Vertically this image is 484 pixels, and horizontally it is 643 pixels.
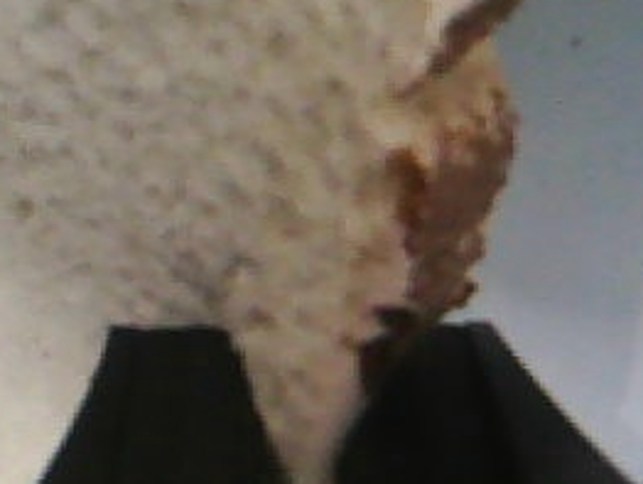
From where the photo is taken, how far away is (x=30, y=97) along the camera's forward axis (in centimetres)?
11.6

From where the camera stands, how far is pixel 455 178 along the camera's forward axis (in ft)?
0.337

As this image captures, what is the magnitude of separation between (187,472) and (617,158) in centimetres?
6.6

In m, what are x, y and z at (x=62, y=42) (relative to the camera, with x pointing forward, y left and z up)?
(0.112, 0.025, 0.019)

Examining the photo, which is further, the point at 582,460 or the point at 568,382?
the point at 568,382

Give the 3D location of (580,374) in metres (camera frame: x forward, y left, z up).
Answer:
(0.146, -0.030, -0.015)

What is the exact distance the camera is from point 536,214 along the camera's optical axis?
0.468ft

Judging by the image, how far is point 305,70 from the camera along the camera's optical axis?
0.103 meters

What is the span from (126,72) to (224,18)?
0.47 inches

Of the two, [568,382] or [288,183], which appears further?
[568,382]

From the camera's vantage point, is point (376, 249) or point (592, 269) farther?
point (592, 269)

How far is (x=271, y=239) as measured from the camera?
0.358ft

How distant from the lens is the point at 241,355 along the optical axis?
11.2 centimetres

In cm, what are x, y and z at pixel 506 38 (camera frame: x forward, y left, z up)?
(13.8, -2.1, 2.3)

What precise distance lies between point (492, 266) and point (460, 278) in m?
0.038

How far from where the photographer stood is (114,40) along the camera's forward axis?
0.359 feet

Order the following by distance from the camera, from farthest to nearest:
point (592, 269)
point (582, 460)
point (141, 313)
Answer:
point (592, 269) → point (141, 313) → point (582, 460)

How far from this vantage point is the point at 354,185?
0.339 ft

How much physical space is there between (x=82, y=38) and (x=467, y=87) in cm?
3.6

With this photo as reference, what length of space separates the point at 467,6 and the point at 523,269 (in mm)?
55

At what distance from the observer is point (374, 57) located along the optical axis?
100mm

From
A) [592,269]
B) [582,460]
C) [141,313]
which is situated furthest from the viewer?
[592,269]

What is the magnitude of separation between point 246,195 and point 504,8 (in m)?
0.028
